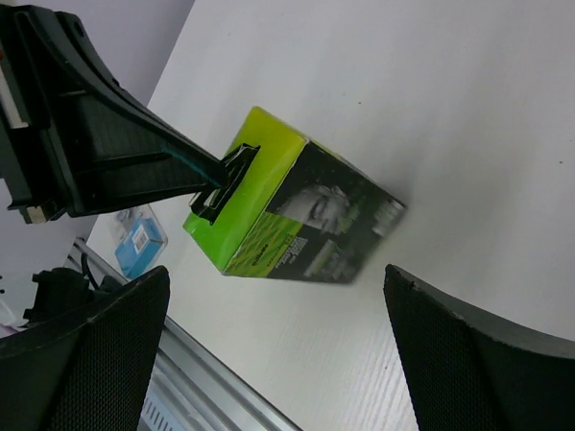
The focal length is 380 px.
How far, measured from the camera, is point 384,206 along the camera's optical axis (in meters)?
0.324

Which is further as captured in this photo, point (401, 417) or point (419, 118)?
point (419, 118)

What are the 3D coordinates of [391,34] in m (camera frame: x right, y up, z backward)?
(0.121, 0.212, -0.442)

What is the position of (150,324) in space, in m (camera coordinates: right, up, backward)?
(-0.047, -0.037, -0.125)

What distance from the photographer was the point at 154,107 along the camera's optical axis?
0.781 metres

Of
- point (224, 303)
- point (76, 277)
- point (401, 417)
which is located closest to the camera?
point (401, 417)

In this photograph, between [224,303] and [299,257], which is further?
[224,303]

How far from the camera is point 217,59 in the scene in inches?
26.70

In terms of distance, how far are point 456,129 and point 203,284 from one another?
1.171ft

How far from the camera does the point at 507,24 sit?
35.8cm

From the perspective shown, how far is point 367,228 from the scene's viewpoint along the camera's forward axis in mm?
325

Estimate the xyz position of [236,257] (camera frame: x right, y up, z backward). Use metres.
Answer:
(-0.031, -0.026, -0.227)

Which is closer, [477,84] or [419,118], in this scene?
[477,84]

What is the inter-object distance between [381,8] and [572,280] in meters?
0.371

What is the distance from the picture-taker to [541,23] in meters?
0.337

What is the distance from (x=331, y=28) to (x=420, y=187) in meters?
0.281

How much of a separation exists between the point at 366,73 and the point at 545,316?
0.312 m

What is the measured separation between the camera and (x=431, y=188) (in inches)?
13.85

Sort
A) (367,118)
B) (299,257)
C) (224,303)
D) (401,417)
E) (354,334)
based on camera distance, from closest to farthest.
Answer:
(299,257)
(401,417)
(354,334)
(367,118)
(224,303)

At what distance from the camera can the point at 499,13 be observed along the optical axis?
0.366m

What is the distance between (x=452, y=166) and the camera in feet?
1.134

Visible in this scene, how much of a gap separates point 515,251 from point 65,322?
0.308 metres

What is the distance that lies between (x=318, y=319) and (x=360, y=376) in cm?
7.0
